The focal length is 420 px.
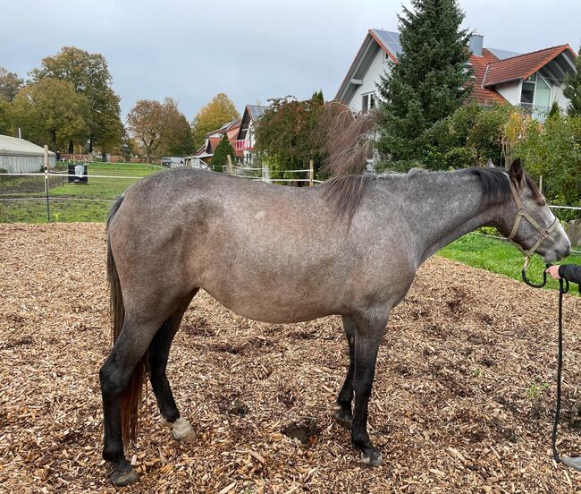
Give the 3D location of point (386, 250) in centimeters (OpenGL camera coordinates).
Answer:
(56, -2, -245)

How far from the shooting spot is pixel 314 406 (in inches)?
121

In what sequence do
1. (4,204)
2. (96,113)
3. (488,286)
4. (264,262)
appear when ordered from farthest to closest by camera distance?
(96,113)
(4,204)
(488,286)
(264,262)

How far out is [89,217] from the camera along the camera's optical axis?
37.0ft

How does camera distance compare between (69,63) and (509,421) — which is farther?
(69,63)

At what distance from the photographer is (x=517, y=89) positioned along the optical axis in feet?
62.3

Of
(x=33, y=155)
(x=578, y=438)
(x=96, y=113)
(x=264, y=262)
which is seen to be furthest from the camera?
(x=96, y=113)

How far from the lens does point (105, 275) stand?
231 inches

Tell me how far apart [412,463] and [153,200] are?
86.9 inches

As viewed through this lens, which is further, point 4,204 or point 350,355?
point 4,204

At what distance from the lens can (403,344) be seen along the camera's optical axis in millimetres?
4082

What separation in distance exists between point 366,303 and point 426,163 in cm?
1268

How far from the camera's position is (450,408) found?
3100 millimetres

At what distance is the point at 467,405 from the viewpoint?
3123 millimetres

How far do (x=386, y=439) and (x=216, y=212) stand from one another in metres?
1.86

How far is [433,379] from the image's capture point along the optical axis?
3496 millimetres

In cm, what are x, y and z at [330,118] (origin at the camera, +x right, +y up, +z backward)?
(173, 557, -1820)

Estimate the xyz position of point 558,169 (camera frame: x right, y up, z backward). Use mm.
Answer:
(5959, 1721, -9336)

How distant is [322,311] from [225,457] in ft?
3.46

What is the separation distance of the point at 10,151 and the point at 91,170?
29.2 feet

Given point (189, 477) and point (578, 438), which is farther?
point (578, 438)

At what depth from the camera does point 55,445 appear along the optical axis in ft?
8.34

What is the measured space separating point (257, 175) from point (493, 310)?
19.0 metres
